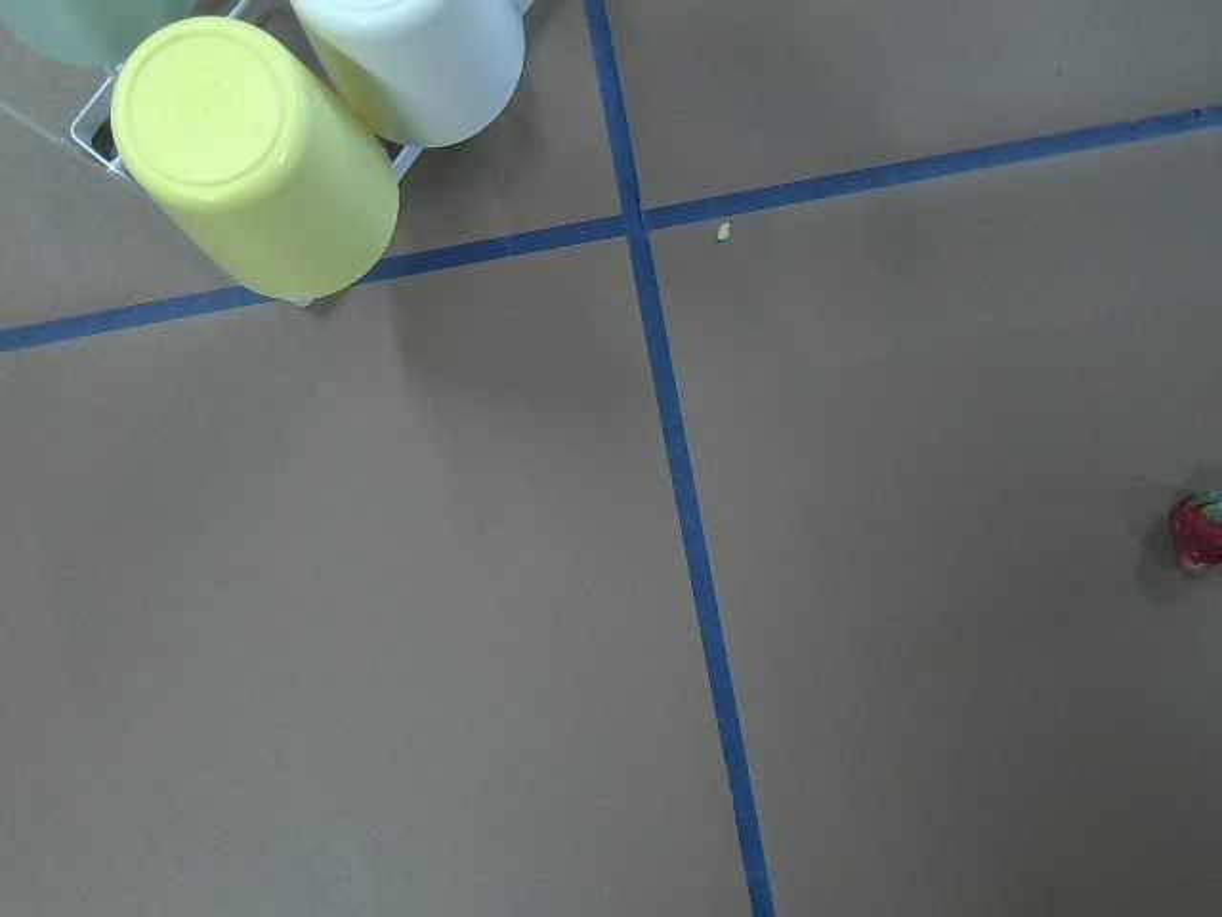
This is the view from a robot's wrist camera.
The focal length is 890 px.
The span of the yellow cup seen at column 256, row 161 along its longest direction is four inches.
The yellow cup seen at column 256, row 161 sits ten inches from the camera.
